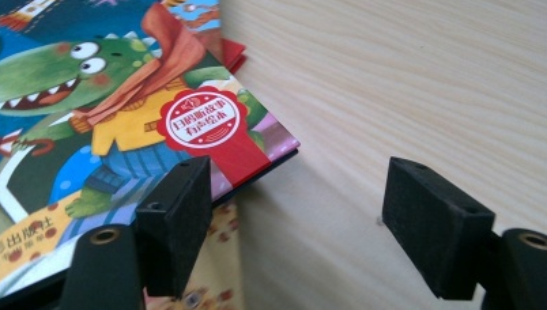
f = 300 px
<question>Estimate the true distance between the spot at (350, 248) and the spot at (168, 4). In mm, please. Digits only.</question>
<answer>175</answer>
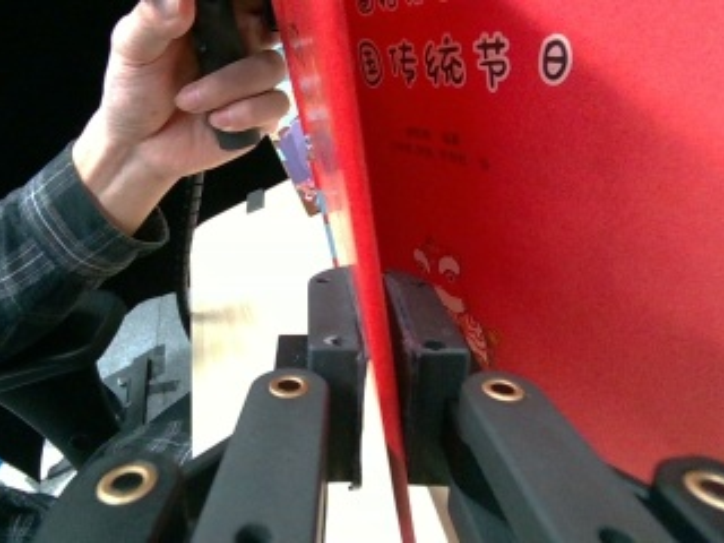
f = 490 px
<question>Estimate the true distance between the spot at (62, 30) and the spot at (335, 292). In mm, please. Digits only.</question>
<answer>1266</answer>
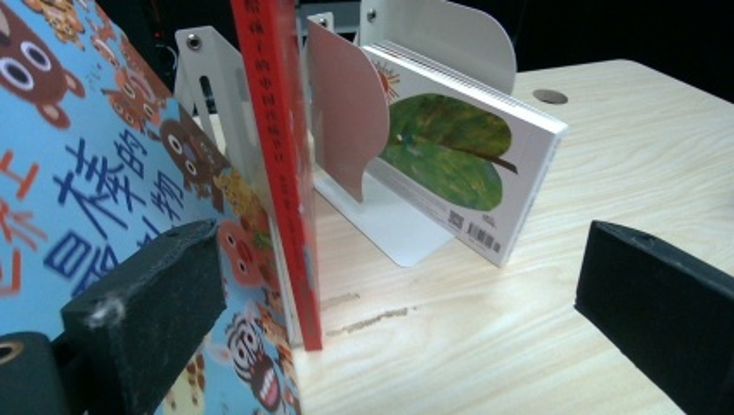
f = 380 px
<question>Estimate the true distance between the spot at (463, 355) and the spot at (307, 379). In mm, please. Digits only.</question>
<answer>104</answer>
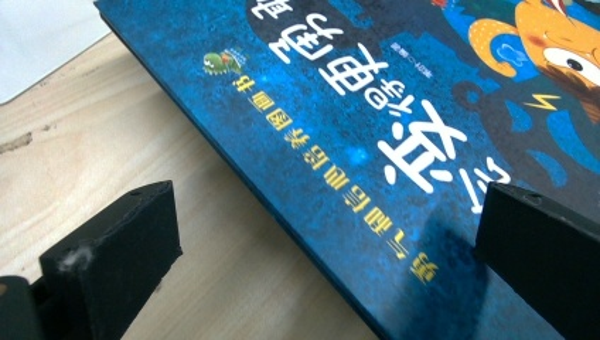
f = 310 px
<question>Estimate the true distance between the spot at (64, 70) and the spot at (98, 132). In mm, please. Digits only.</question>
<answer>41</answer>
